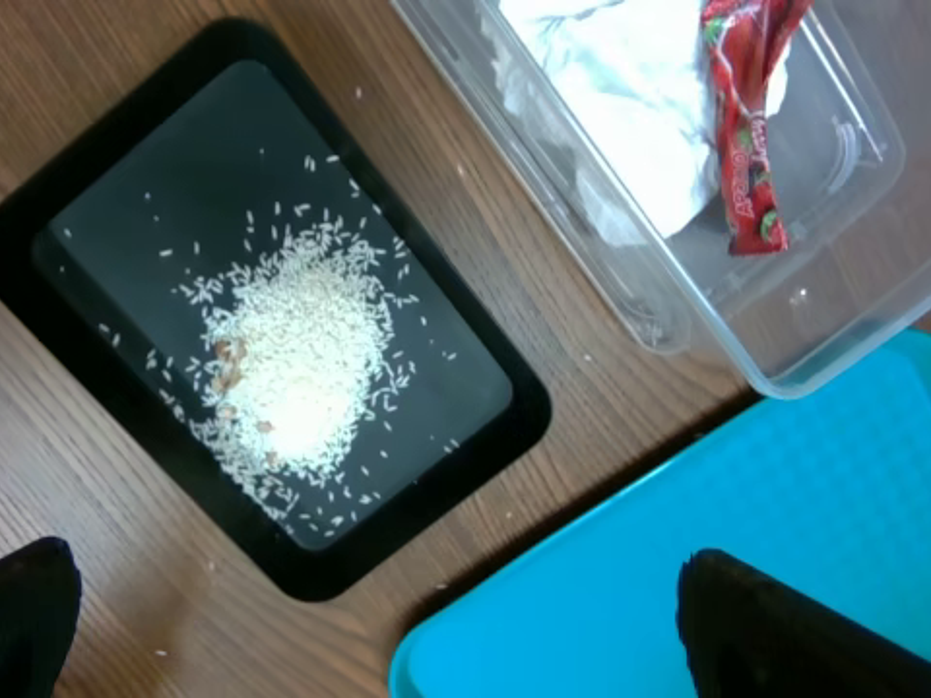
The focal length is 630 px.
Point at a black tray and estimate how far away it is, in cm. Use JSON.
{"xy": [154, 185], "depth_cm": 34.3}
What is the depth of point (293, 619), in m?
0.404
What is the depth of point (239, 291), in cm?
35.8
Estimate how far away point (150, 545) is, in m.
0.386
